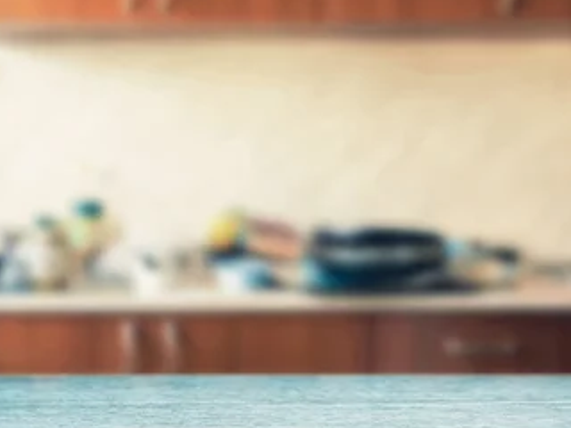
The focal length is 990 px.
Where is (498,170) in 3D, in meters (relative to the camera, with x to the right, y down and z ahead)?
(0.63, -0.13, 2.96)

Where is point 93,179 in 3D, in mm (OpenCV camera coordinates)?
(-564, -102, 2868)

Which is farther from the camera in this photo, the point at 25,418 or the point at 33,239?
the point at 33,239

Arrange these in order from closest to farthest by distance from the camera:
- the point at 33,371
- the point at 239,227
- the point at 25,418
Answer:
1. the point at 25,418
2. the point at 33,371
3. the point at 239,227

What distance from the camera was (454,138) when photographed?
2.94m

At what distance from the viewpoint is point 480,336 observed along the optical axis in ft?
7.87

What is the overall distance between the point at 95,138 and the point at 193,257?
1.49ft

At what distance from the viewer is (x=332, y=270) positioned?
2.40 m

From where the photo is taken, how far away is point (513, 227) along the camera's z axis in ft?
9.75

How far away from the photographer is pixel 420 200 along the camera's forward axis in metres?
2.95

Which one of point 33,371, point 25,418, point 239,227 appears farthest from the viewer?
point 239,227

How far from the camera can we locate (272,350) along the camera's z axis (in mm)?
2358

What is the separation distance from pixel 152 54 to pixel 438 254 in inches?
39.8

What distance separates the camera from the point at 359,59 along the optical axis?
289 centimetres

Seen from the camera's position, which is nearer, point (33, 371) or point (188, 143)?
point (33, 371)

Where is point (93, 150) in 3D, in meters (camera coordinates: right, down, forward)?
(-0.56, -0.19, 2.86)

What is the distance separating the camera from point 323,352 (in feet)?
7.77

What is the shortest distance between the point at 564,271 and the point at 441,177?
433 millimetres

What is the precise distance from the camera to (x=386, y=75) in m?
2.91

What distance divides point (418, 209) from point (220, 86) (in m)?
0.69

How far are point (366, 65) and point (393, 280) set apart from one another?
2.49ft

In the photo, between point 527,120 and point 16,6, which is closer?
point 16,6

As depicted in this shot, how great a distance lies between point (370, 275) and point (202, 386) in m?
1.67
